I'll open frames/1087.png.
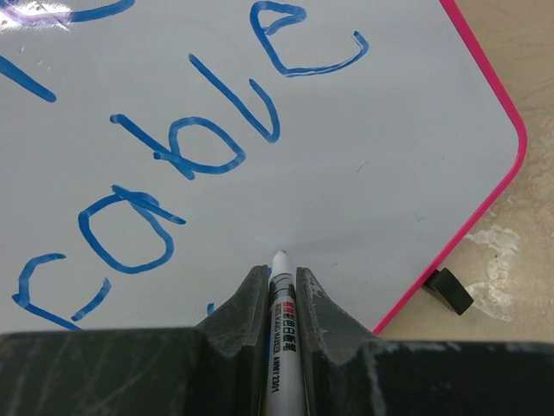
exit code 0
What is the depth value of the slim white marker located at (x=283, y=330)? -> 4 in, roughly.
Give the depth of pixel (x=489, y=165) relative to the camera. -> I'd say 8 in.
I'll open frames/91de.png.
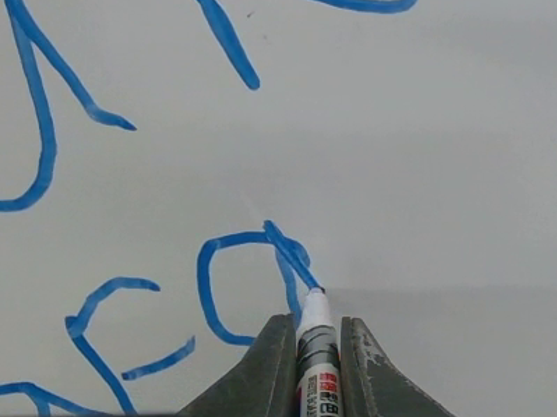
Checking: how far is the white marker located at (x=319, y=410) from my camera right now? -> About 4 in from the camera.
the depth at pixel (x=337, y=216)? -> Around 7 in.
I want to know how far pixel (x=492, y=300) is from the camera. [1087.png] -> Around 9 in.
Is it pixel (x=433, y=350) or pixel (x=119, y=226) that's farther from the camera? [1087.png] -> Pixel (x=119, y=226) is further away.
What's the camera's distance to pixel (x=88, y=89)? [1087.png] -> 6 in from the camera.
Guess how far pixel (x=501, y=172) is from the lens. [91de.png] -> It's about 7 in away.
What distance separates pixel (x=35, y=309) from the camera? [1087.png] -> 6 in from the camera.
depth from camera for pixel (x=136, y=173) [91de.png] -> Somewhere near 6 in.
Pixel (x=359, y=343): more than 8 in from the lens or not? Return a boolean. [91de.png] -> false
